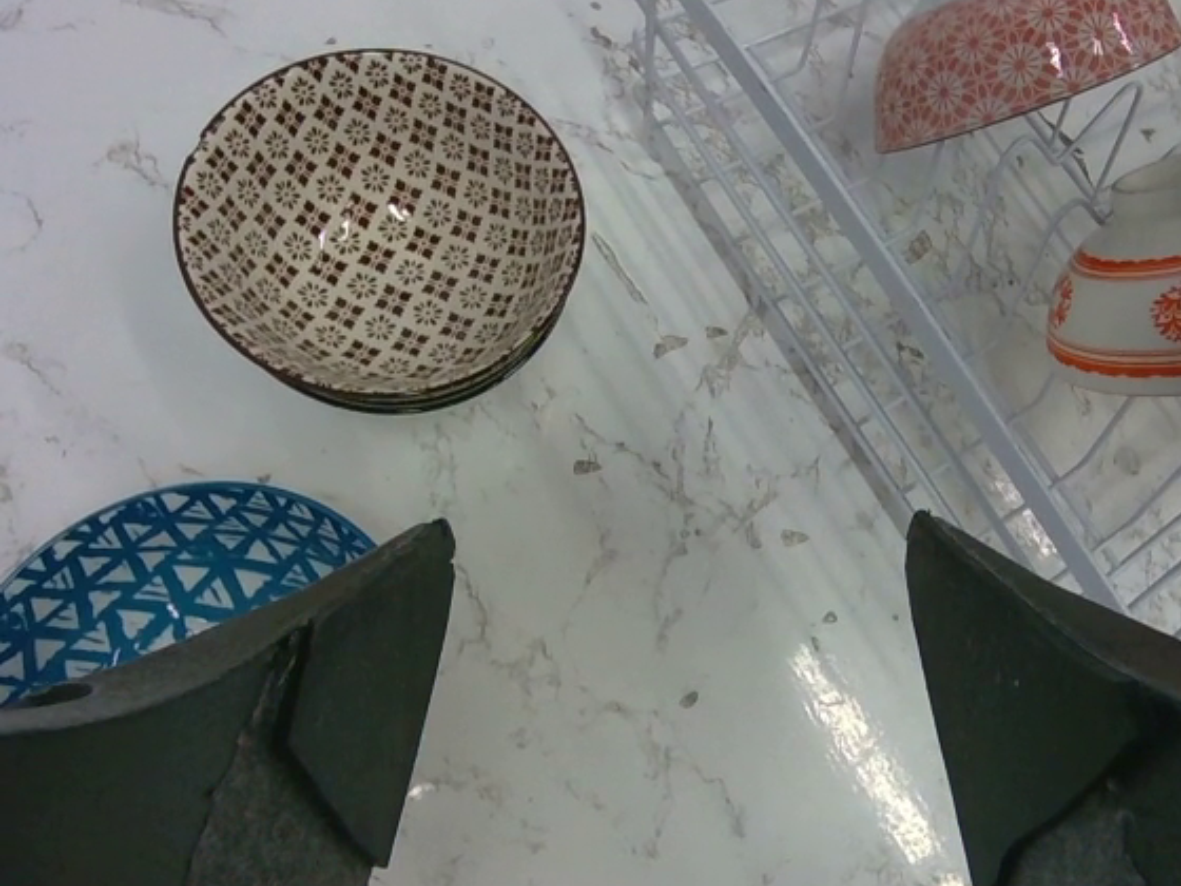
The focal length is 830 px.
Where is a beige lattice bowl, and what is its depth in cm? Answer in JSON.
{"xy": [382, 216], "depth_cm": 29.4}
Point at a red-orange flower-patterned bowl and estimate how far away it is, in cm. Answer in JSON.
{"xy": [1028, 20], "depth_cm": 27.3}
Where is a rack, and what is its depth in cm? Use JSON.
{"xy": [897, 273], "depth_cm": 23.0}
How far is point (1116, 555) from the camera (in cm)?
35.4
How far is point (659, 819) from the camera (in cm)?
28.5
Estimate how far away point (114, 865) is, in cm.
6.4
